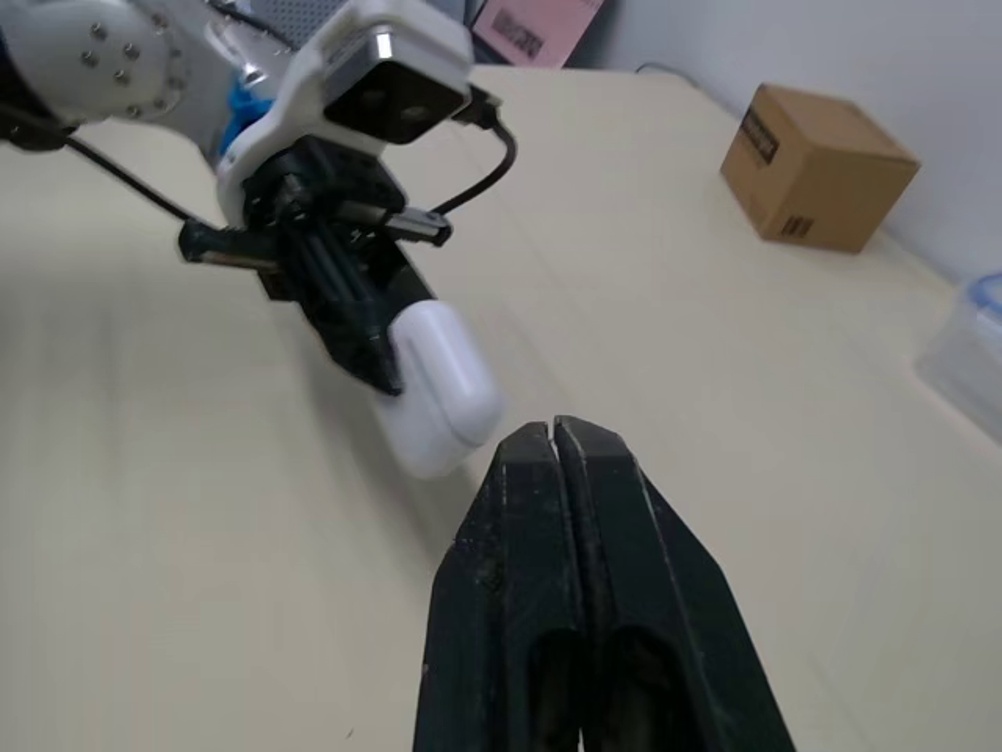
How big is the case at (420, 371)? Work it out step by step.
True size ≈ 5.4 cm
Opposite edges: (393, 319), (466, 458)
Size in the image = √((466 − 393)² + (458 − 319)²) = 157 px
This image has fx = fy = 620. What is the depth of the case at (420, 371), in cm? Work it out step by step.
Distance = focal length × true size ÷ size in the image = 620 × 5.4 ÷ 157 = 21.3 cm
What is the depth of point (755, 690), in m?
0.057
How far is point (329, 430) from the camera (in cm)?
31.0
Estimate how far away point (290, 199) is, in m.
0.227
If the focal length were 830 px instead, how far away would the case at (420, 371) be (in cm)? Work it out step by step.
Distance = focal length × true size ÷ size in the image = 830 × 5.4 ÷ 157 = 28.5 cm
